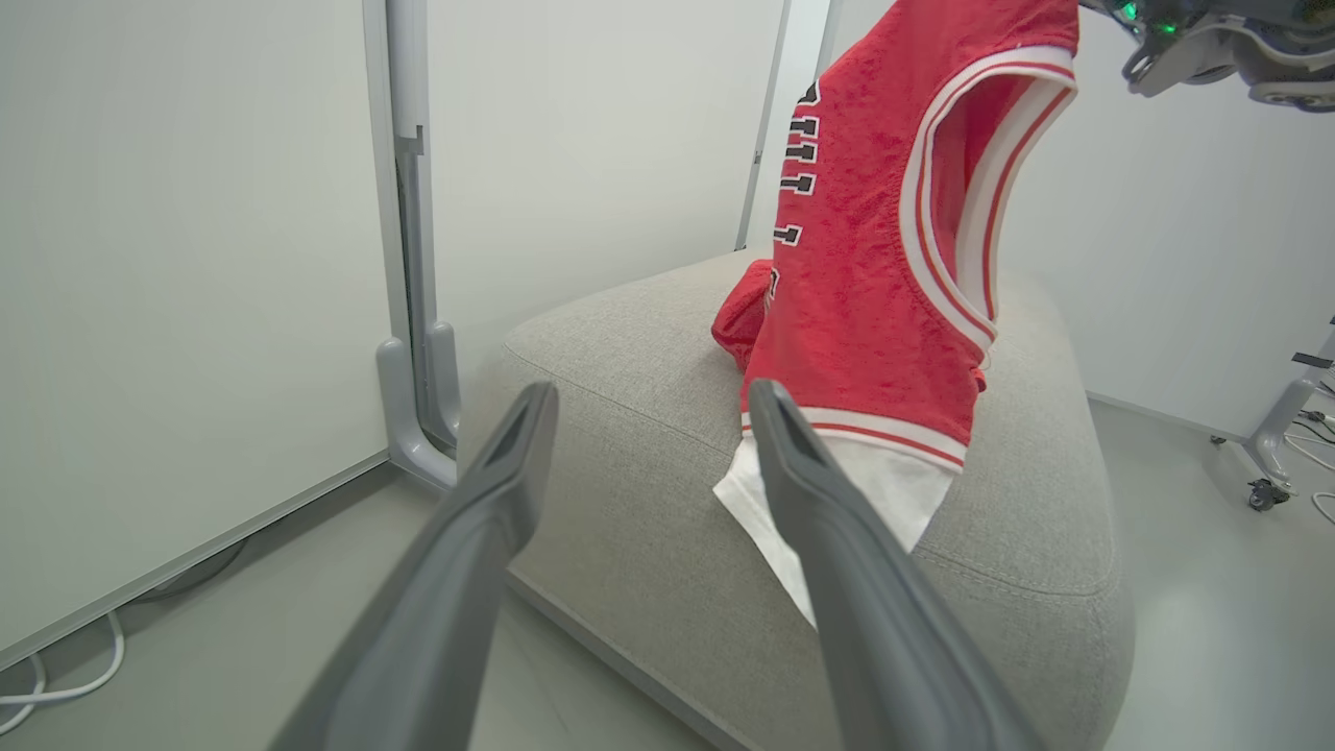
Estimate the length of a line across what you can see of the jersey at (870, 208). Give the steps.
True span ≈ 12.6 cm
Edges: (780, 191), (998, 233)
Span in the image = √((998 − 780)² + (233 − 191)²) = 222 px
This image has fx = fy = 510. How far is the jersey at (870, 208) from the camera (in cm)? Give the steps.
Distance from the camera = focal length × true span ÷ span in the image = 510 × 12.6 ÷ 222 = 28.9 cm
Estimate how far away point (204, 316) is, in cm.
46.9
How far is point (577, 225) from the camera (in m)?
0.908
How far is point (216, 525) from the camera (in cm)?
53.4
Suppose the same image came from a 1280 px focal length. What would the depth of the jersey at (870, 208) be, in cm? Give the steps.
Distance from the camera = focal length × true span ÷ span in the image = 1280 × 12.6 ÷ 222 = 72.6 cm
